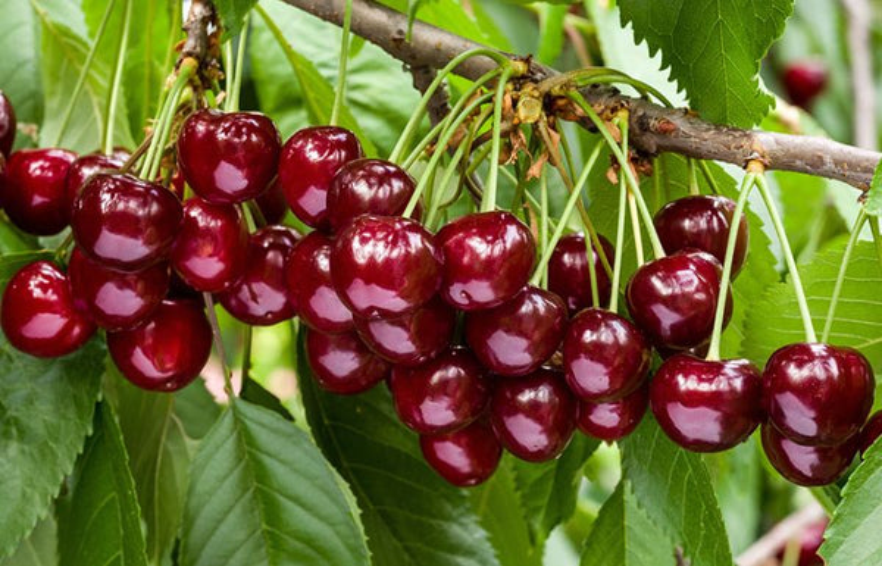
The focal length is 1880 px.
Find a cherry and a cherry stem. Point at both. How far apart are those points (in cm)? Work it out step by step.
Cherry: pixel (818, 393), depth ≈ 40.0 cm
Cherry stem: pixel (728, 268), depth ≈ 41.8 cm
Gap in the image plane ≈ 3.1 cm
Depth gap = 41.8 - 40.0 = 1.8 cm
Straight-line distance = √(gap in the image plane² + depth gap²) = √(3.1² + 1.8²) = 3.6 cm
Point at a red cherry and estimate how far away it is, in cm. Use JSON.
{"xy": [385, 266], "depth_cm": 40.2}
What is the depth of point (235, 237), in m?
0.46
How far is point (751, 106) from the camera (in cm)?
46.0
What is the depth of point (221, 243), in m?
0.45
